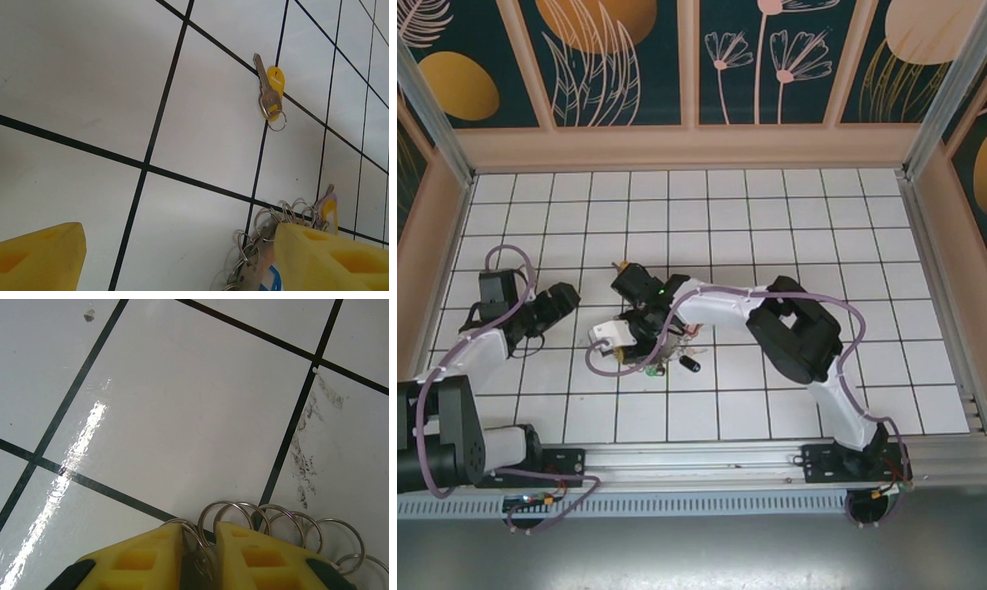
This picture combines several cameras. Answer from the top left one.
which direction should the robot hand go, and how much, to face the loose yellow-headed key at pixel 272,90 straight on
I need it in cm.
Right 8 centimeters; up 1 centimeter.
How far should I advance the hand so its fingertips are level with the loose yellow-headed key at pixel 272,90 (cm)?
15 centimeters.
